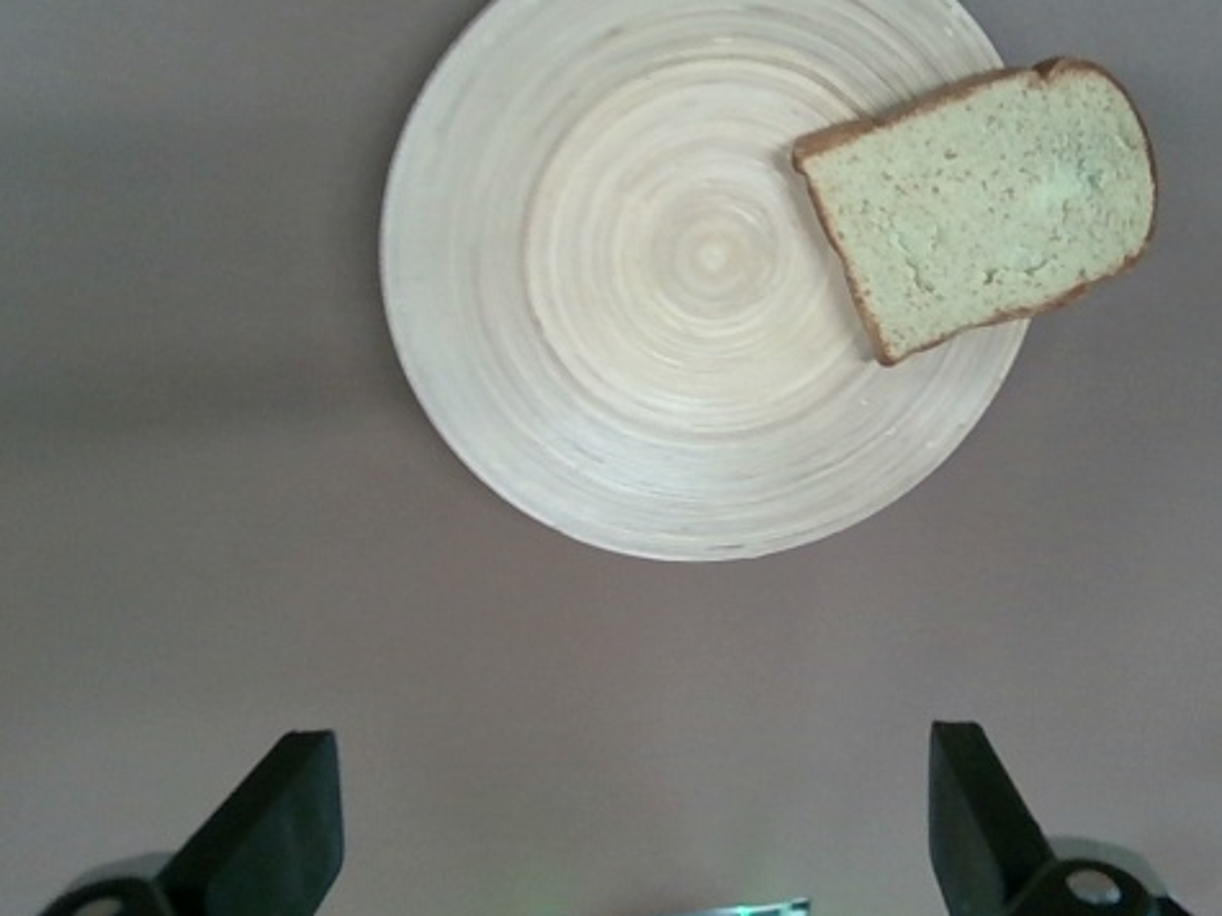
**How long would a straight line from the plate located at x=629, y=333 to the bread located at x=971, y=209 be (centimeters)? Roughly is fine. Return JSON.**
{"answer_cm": 17}

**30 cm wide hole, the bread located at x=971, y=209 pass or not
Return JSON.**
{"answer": true}

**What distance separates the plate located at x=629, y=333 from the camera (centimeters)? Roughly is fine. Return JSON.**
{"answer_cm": 49}

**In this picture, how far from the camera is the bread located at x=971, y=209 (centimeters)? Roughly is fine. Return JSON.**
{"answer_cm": 45}

